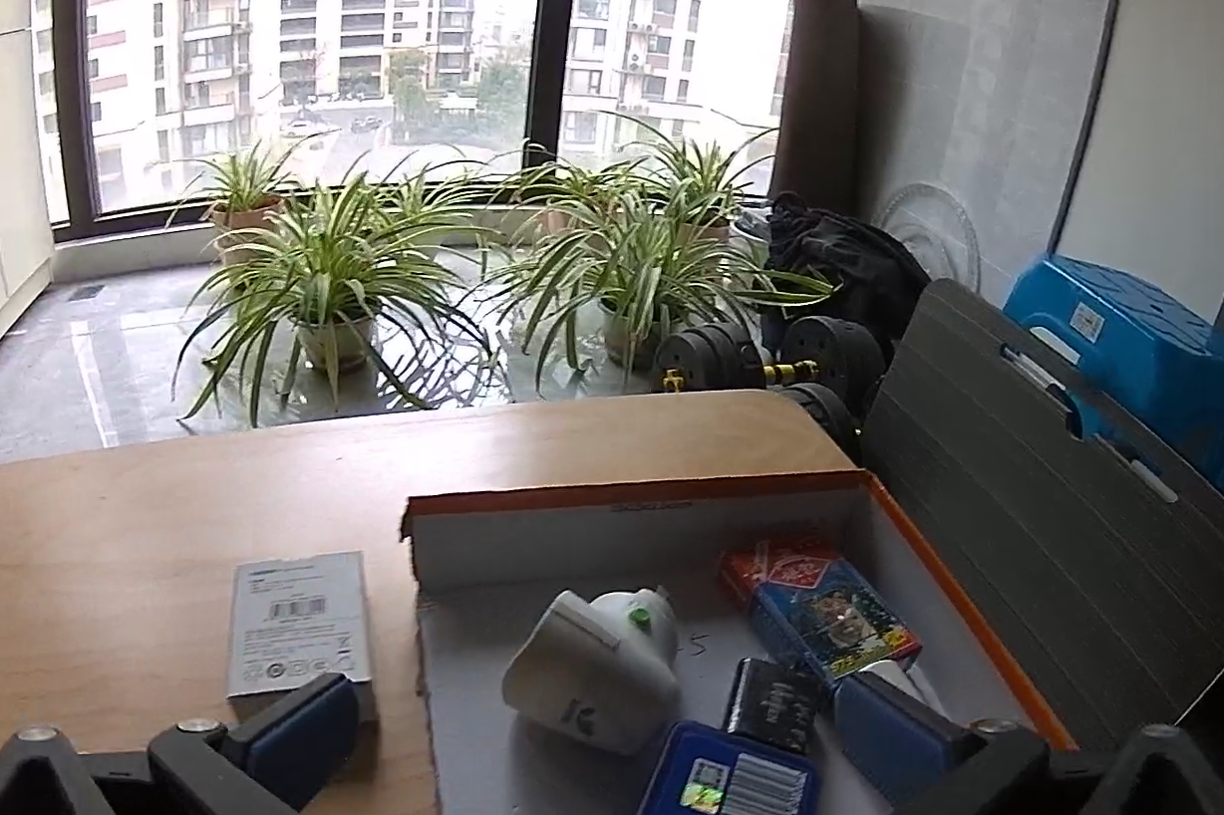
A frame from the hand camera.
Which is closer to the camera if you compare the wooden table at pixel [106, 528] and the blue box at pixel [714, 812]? the blue box
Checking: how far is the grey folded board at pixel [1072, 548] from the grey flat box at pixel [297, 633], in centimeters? 68.7cm
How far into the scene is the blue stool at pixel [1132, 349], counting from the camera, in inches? 22.4in
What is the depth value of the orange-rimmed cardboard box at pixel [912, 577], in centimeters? 30.0cm
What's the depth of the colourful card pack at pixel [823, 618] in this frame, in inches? 11.5in
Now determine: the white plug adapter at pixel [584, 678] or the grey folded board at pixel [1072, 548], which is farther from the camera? the grey folded board
